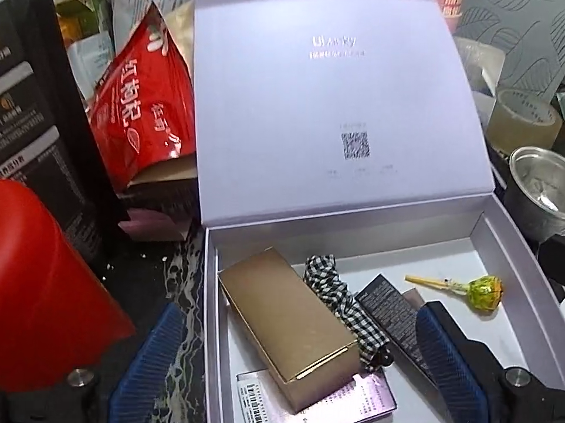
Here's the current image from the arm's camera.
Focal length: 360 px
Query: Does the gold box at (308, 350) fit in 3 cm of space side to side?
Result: No
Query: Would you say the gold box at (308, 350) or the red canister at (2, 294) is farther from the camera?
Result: The gold box
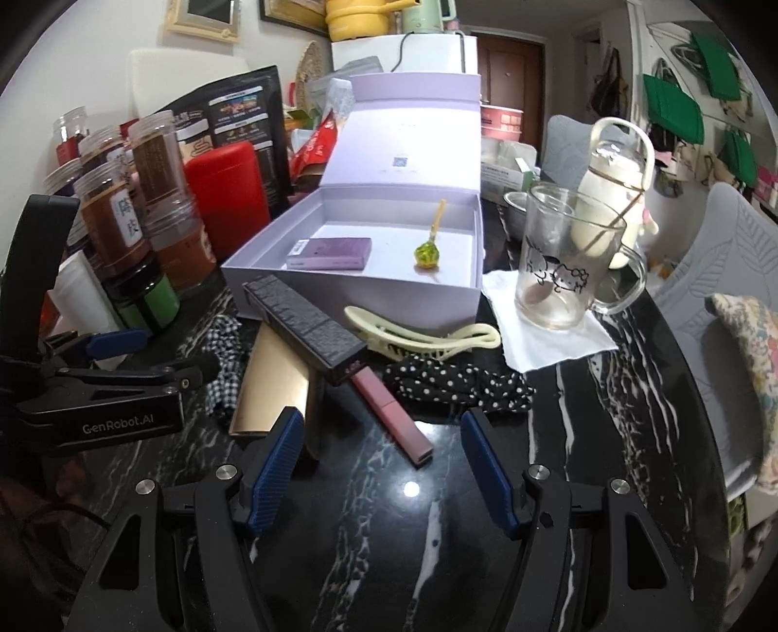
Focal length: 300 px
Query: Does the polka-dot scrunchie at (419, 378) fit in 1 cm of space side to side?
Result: No
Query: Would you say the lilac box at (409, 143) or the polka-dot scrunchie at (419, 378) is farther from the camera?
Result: The lilac box
